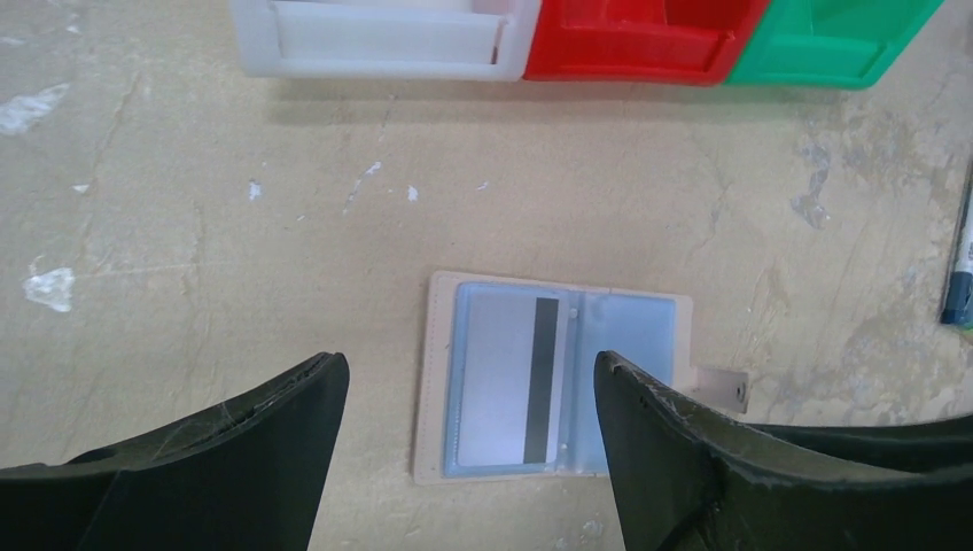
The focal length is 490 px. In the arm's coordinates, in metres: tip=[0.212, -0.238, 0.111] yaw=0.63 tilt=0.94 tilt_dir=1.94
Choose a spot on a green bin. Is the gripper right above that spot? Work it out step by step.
Green bin: pixel (825, 43)
Going straight down, the gripper lands at: (407, 343)
Error right in the picture ≈ 0.219 m
Error up in the picture ≈ 0.166 m
Picture right, in the arm's axes = (cos(yaw), sin(yaw)) = (cos(0.63), sin(0.63)) = (0.808, 0.589)
Picture up, in the arm's axes = (-sin(yaw), cos(yaw)) = (-0.589, 0.808)
Move = error right × picture right + error up × picture up = 0.219 × (0.808, 0.589) + 0.166 × (-0.589, 0.808) = (0.079, 0.263) m
Target = tip + move = (0.212, -0.238) + (0.079, 0.263) = (0.291, 0.025) m
Distance to move = √(0.079² + 0.263²) = 0.275 m
Lined up (within 0.02 m)? 0.275 ≥ 0.02, so no
